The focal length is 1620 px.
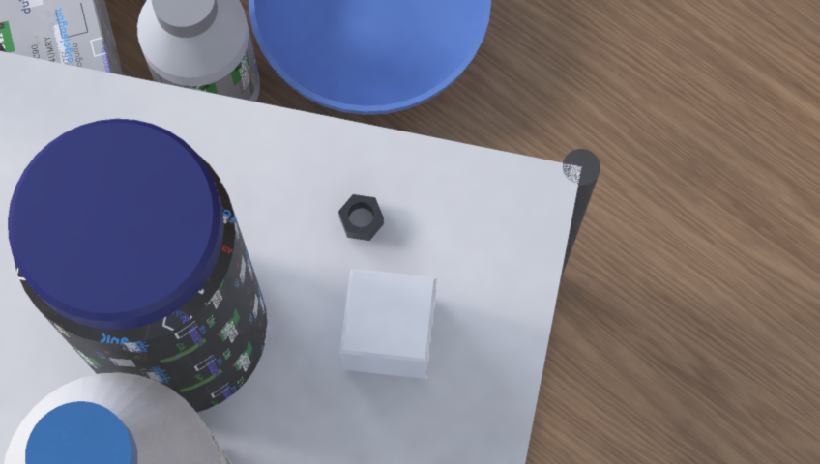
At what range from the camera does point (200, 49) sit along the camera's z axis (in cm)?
78.2

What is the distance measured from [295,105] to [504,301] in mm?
263

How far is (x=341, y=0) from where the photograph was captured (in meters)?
0.884

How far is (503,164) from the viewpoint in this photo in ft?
2.174

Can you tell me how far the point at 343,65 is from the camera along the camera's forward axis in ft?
2.864

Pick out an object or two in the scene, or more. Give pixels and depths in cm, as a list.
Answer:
- block [388,323]: 60.9 cm
- jar [139,259]: 49.2 cm

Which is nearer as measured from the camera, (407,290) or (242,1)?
(407,290)

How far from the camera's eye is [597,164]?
2.175 ft

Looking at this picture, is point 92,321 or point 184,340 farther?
point 184,340

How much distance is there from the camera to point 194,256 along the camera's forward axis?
1.615 ft

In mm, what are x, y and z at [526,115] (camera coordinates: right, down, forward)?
(63, -63, 870)

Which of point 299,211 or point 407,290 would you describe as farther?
point 299,211

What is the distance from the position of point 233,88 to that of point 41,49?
0.318 ft

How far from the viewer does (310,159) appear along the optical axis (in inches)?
26.11

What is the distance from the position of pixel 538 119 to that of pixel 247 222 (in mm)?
259

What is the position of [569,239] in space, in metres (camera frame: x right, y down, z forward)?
(0.072, 0.003, 0.737)

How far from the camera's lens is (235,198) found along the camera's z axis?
658 millimetres

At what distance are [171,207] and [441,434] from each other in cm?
18.1
